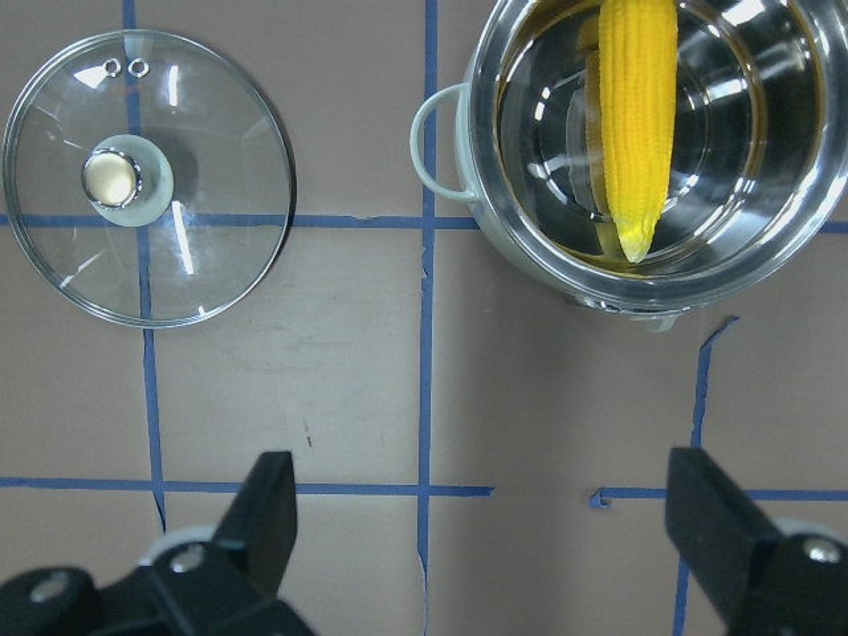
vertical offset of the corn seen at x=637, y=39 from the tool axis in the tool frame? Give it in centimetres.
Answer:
16.3 centimetres up
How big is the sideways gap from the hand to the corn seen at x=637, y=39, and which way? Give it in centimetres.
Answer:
11.2 centimetres to the right
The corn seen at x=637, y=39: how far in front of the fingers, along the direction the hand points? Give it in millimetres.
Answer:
278 millimetres
